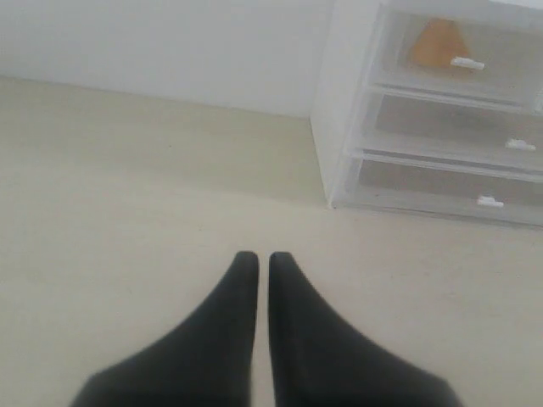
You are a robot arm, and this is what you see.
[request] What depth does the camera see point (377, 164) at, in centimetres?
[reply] Close to 47.1 centimetres.
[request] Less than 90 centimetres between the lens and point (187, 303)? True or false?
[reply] True.
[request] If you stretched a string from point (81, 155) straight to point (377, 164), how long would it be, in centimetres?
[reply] Roughly 35.7 centimetres in a straight line.
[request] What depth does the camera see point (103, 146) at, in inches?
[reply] It's about 21.2 inches away.
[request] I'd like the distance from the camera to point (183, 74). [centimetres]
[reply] The depth is 64.5 centimetres.
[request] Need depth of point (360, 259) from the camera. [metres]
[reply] Around 0.434 metres.
